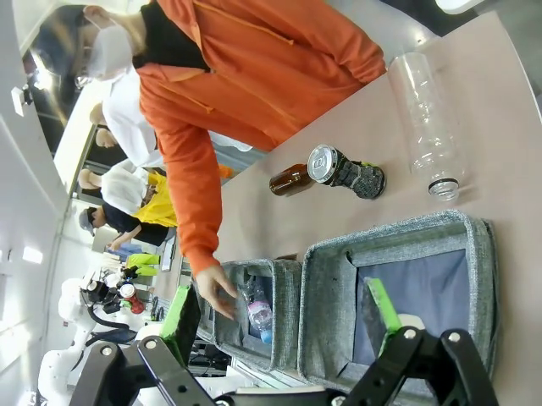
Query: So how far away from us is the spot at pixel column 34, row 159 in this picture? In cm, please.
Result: Around 292.5 centimetres.
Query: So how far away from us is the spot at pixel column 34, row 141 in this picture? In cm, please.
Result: Around 280.7 centimetres.
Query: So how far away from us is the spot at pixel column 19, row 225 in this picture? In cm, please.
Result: Around 281.9 centimetres.
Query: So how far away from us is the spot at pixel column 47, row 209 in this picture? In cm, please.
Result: Around 382.3 centimetres.
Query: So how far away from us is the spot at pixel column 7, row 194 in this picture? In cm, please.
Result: Around 238.8 centimetres.
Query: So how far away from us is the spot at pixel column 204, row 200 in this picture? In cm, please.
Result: Around 75.9 centimetres.
